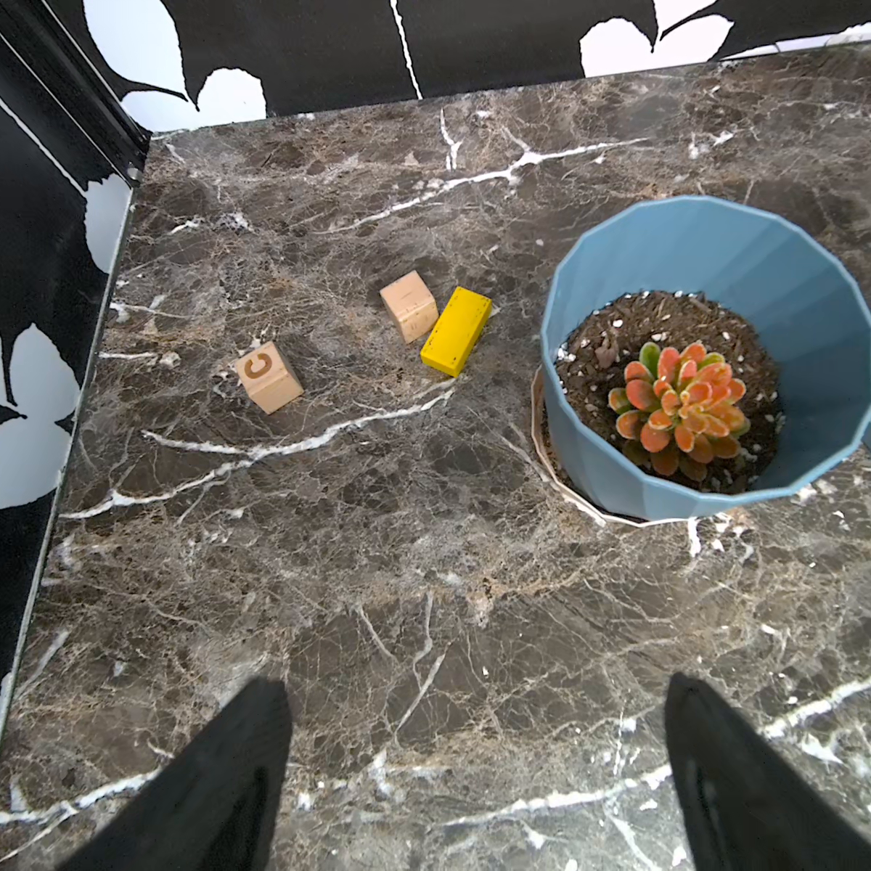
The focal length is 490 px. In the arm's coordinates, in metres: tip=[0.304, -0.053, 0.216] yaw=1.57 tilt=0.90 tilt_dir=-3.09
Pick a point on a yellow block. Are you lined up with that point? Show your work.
Yellow block: at (455, 331)
Spot straight below the gripper: (499, 673)
Error right in the picture ≈ -0.026 m
Error up in the picture ≈ 0.205 m
Picture right, in the arm's axes = (cos(yaw), sin(yaw)) = (cos(1.57), sin(1.57)) = (0.001, 1.000)
Picture up, in the arm's axes = (-sin(yaw), cos(yaw)) = (-1.000, 0.001)
Move = error right * picture right + error up * picture up = -0.026 * (0.001, 1.000) + 0.205 * (-1.000, 0.001) = (-0.205, -0.026) m
Target = tip + move = (0.304, -0.053) + (-0.205, -0.026) = (0.099, -0.079) m
Distance to move = sqrt((-0.205)^2 + (-0.026)^2) = 0.207 m
Lined up (within 0.02 m)? 0.207 >= 0.02, so no
